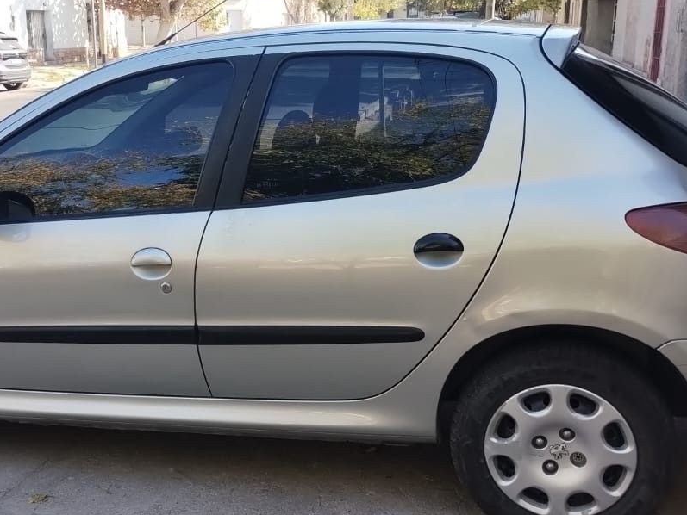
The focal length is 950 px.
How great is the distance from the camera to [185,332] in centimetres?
339

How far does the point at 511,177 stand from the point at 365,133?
1.79 feet

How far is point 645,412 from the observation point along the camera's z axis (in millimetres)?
3130

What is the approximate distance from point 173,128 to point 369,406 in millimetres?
1268

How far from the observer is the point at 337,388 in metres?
3.38

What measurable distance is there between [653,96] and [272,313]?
160cm

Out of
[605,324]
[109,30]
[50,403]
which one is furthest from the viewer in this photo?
[109,30]

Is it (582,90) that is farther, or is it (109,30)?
(109,30)

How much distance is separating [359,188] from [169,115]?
2.70 ft

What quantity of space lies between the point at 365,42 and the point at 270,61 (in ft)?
1.18

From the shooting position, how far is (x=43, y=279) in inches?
136

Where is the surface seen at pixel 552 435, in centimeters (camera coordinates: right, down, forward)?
(69, 59, 319)

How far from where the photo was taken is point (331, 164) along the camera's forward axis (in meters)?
3.36

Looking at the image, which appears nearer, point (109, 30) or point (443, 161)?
point (443, 161)

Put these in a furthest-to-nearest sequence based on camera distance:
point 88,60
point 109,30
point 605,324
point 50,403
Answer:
point 109,30
point 88,60
point 50,403
point 605,324

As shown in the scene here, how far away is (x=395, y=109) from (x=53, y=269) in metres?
1.38

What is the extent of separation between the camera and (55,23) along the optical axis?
4110 centimetres

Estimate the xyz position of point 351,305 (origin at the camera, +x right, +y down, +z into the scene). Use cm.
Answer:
(3, 16, 324)

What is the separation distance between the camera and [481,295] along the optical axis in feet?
10.3

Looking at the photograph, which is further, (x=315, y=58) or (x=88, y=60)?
(x=88, y=60)

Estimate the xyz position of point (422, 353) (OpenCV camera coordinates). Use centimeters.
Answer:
(27, 33, 326)

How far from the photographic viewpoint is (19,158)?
143 inches

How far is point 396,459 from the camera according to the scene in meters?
3.95
